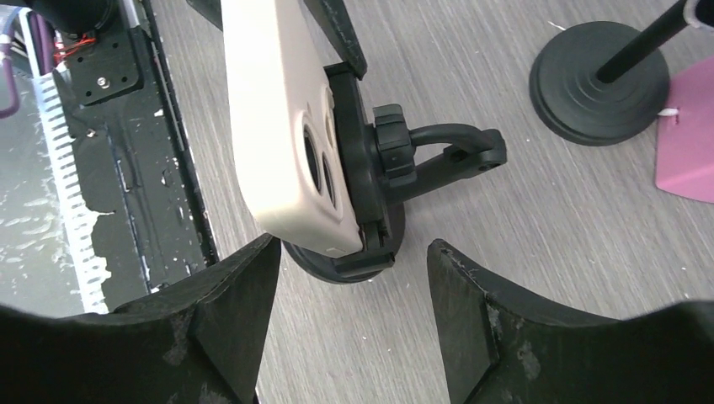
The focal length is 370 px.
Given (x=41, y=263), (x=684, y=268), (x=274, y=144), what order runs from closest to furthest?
1. (x=274, y=144)
2. (x=684, y=268)
3. (x=41, y=263)

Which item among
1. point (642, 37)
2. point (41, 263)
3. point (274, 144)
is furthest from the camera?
point (41, 263)

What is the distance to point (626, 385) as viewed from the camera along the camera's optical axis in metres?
0.04

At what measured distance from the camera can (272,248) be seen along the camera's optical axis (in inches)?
5.46

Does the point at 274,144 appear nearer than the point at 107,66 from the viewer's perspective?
Yes

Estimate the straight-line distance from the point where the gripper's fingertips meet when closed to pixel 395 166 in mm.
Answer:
37

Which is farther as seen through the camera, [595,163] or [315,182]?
[595,163]

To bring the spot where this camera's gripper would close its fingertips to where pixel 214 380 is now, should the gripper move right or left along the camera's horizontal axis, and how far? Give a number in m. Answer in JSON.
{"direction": "left", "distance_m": 0.031}

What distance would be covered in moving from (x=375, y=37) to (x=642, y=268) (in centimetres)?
31.5

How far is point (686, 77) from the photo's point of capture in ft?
0.98

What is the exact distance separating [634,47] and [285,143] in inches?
12.02

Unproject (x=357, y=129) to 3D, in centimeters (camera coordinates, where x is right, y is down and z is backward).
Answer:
(-0.1, -2.8, -13.6)

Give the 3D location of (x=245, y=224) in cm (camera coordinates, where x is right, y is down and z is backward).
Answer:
(-10.7, 2.0, -34.3)

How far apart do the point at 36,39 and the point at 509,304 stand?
1.755 feet

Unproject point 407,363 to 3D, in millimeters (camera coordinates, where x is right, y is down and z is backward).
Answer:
(42, 138, -312)

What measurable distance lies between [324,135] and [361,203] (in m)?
0.03

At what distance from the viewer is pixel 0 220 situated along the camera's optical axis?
0.36m

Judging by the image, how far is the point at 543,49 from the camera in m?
0.33

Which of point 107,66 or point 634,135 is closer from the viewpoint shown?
point 634,135

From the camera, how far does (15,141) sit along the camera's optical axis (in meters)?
0.38

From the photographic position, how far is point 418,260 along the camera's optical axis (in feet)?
1.06

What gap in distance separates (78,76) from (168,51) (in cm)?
9.5

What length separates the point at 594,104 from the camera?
0.31 metres

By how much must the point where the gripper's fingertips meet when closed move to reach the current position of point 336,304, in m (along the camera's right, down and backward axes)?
(-0.017, 0.073, -0.175)

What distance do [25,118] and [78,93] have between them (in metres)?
0.07

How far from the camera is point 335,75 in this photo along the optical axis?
6.05 inches

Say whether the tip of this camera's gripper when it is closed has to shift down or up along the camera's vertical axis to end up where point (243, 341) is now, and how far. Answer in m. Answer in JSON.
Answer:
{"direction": "down", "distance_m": 0.024}
